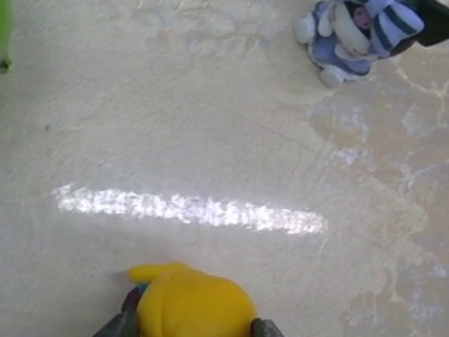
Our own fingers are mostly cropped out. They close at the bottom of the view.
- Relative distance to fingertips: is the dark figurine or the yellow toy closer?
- the yellow toy
